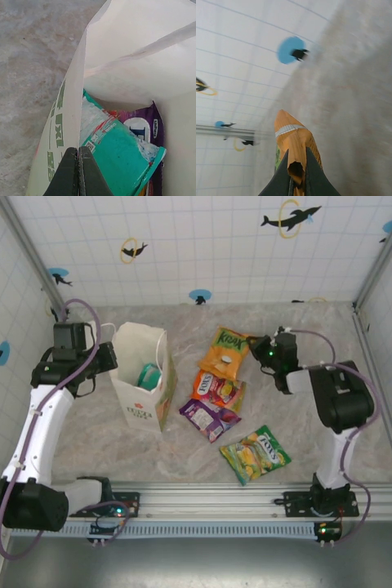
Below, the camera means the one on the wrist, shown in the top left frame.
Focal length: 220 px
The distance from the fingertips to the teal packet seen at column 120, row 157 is 158 millimetres.
